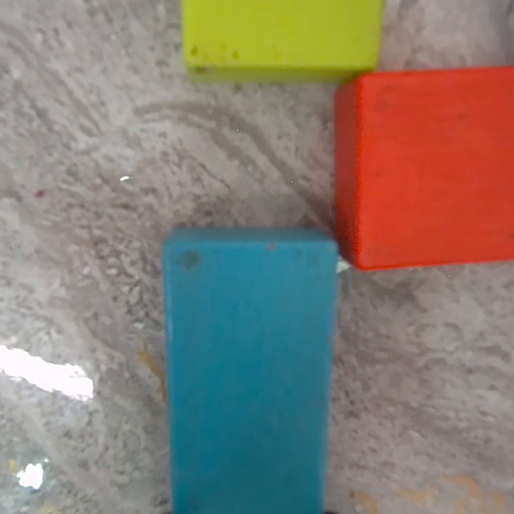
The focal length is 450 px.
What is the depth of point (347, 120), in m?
0.076
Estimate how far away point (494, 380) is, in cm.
10.0
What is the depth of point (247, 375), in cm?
7.8
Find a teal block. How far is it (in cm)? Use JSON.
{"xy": [247, 280], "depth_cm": 7.4}
